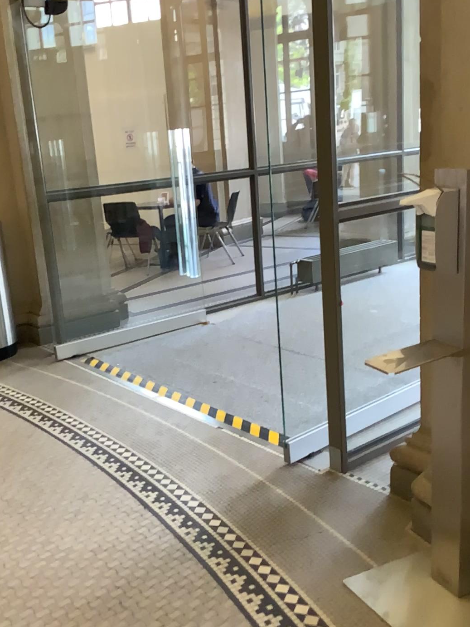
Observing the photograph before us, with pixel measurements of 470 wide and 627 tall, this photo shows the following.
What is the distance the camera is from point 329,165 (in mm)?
2868

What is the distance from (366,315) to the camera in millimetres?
4998

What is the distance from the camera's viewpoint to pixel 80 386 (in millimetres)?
4526

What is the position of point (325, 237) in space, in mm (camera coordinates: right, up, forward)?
(370, 312, 2948)

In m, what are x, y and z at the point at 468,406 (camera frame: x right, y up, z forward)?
(0.70, -0.28, 2.17)

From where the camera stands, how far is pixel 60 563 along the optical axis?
8.67 ft

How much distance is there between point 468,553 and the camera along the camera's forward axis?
2.32m

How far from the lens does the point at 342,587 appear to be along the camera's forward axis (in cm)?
240

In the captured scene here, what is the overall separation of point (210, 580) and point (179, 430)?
1.32m

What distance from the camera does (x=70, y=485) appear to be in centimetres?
324

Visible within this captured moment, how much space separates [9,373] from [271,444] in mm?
2216

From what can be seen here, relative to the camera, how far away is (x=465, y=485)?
226 centimetres

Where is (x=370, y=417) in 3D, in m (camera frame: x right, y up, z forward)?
(0.69, -0.53, 3.68)

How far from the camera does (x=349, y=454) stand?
3.32 m

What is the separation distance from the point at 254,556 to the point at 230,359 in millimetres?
2300
